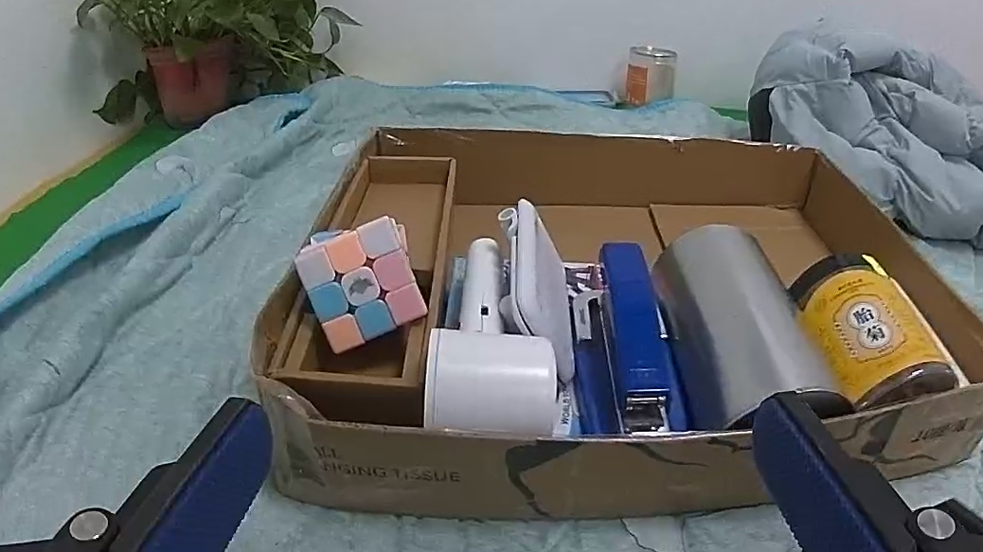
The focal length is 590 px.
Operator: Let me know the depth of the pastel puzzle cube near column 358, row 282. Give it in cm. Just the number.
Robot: 32.6
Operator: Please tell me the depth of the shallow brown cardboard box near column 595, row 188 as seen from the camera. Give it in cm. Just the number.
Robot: 60.1
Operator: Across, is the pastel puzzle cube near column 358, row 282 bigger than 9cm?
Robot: Nope.
